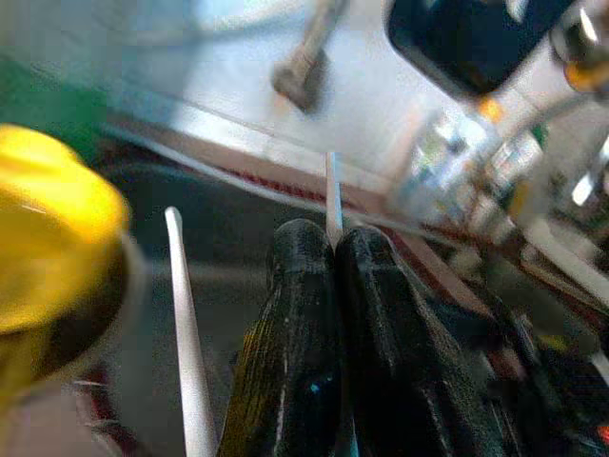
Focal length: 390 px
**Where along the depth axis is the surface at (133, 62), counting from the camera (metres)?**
Around 0.401 metres

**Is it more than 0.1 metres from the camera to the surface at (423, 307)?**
Nope

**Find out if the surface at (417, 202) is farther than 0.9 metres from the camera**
Nope

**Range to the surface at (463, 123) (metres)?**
Around 0.614 metres

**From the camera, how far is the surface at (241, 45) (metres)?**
Around 0.435 metres

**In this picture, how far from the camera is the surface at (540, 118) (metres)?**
Around 0.751 metres

